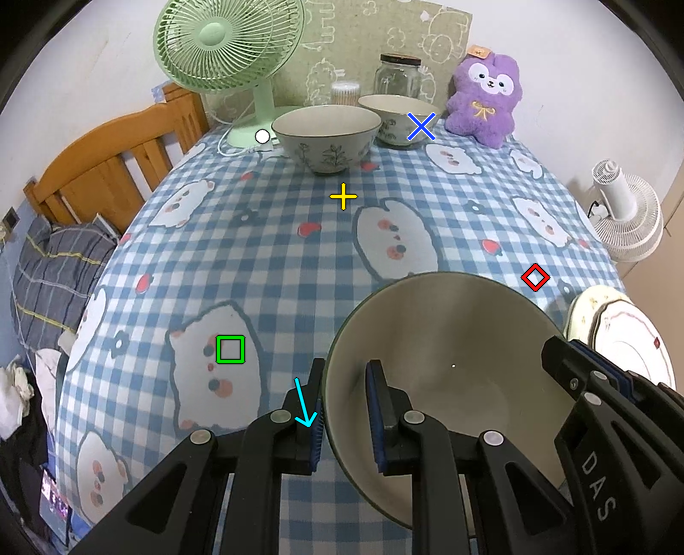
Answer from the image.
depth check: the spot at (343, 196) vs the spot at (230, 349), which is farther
spot at (343, 196)
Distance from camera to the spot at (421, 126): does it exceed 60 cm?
no
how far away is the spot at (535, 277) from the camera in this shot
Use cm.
21.8
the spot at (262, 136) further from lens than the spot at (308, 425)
yes
